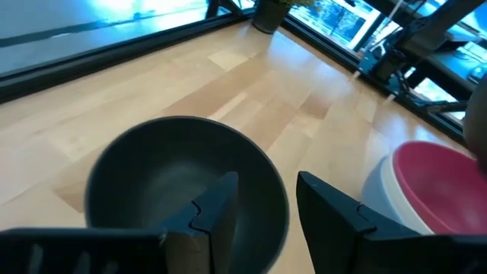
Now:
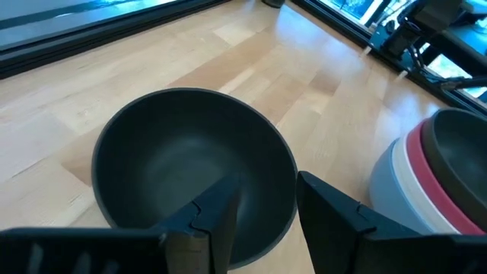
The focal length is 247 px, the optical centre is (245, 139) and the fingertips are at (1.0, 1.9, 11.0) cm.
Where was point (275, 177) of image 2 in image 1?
[265, 201]
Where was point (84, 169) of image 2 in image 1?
[77, 195]
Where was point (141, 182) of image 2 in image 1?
[134, 208]
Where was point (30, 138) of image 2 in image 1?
[24, 164]
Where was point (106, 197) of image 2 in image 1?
[97, 222]
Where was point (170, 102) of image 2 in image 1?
[164, 130]
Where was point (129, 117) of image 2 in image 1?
[124, 145]
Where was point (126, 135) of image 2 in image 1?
[120, 163]
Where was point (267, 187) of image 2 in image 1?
[257, 210]
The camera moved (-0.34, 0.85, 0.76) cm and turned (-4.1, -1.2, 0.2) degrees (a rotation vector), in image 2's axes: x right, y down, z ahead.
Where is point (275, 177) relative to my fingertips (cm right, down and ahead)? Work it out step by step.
In image 1: (265, 201)
Lens distortion: small
With the camera's turn undone = (265, 201) rotated by (4.1, 1.2, -0.2) degrees = (270, 183)
Disparity in y = 183 − 177 = 6 px, too small to triangulate
Estimated depth ≈ 22.7 cm
Right of the camera = (x − centre x) × depth ÷ focal length = (275 − 245) × 22.7 ÷ 247 = 2.8 cm
Down from the camera = (y − centre y) × depth ÷ focal length = (177 − 139) × 22.7 ÷ 247 = 3.5 cm
Offset = (right, down, depth) − fingertips = (2.8, 3.5, 22.7) − (1.0, 1.9, 11.0) = (1.8, 1.6, 11.7) cm
Between the fingers? no
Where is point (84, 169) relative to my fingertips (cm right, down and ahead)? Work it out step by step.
In image 1: (77, 195)
Lens distortion: small
With the camera's turn undone = (77, 195) rotated by (4.1, 1.2, -0.2) degrees = (87, 177)
Disparity in y = 177 − 169 = 8 px, too small to triangulate
Estimated depth ≈ 22.4 cm
Right of the camera ≈ -14.8 cm
Down from the camera ≈ 2.7 cm
Offset = (right, down, depth) − fingertips = (-14.8, 2.7, 22.4) − (1.0, 1.9, 11.0) = (-15.8, 0.8, 11.4) cm
Between the fingers? no
